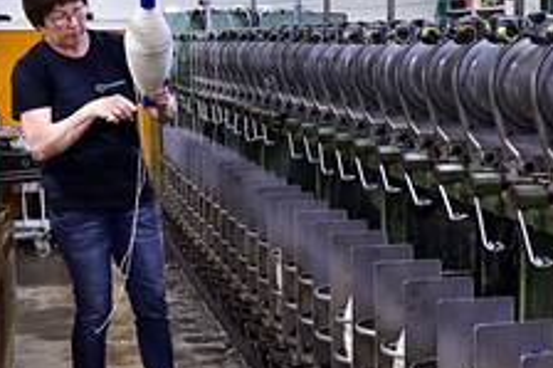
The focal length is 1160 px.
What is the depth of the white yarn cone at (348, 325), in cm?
253.1
